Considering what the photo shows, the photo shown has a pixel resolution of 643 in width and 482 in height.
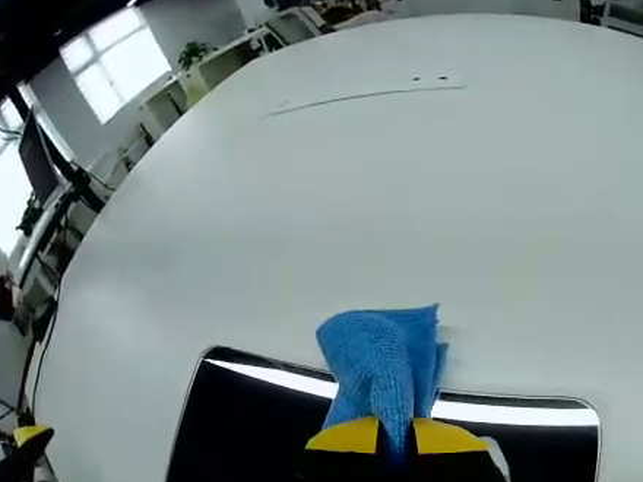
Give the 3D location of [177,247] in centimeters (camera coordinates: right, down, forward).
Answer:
(-15.0, 0.2, 29.4)

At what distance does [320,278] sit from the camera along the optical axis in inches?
7.69

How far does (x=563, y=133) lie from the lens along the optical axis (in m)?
0.203

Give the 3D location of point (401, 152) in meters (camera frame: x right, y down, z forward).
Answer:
(0.066, -0.078, 0.252)

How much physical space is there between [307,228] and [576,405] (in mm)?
205

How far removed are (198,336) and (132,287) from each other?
148mm

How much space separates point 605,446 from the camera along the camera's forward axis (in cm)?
6.8

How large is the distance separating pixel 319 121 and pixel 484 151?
0.200 m

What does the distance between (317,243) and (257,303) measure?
2.31 inches

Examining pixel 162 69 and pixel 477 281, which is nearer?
pixel 477 281

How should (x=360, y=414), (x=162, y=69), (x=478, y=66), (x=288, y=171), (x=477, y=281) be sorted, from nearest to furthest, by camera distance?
1. (x=360, y=414)
2. (x=477, y=281)
3. (x=288, y=171)
4. (x=478, y=66)
5. (x=162, y=69)

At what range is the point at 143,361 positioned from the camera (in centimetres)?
21.5

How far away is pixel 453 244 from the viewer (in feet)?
0.568

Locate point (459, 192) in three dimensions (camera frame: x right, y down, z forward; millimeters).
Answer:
(95, -37, 199)

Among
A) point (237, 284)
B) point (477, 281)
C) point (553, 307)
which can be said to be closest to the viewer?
point (553, 307)

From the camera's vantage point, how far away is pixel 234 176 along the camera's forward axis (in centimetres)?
33.9

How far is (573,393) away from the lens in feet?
0.301

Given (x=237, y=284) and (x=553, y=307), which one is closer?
(x=553, y=307)

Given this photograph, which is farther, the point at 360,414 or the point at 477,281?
the point at 477,281

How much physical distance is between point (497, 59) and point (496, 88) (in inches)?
5.06

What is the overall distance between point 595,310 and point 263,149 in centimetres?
35.3

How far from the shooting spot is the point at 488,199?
18.5 centimetres

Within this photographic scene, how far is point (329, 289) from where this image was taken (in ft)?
0.613
